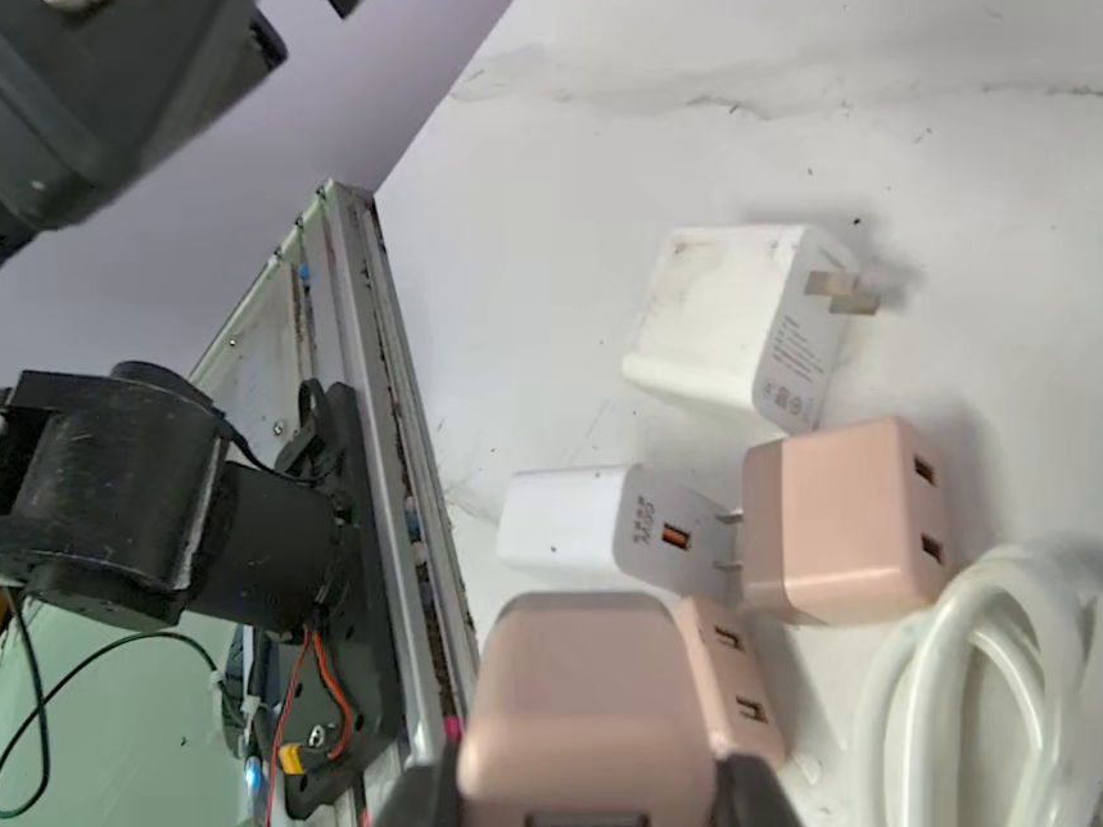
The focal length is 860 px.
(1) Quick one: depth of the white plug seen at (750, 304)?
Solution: Looks like 24.9 centimetres.
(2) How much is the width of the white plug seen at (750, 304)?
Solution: It's about 6.1 centimetres across.
